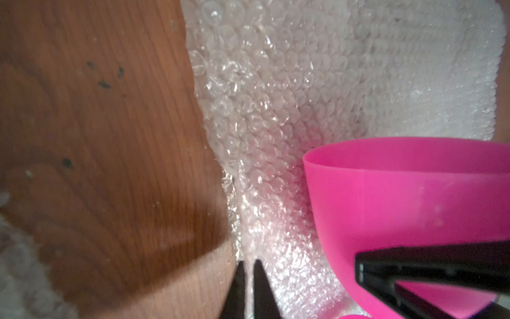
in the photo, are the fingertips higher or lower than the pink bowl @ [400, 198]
lower
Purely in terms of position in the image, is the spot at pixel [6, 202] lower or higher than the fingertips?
higher
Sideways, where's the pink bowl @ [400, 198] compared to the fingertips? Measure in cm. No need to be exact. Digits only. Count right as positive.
+6
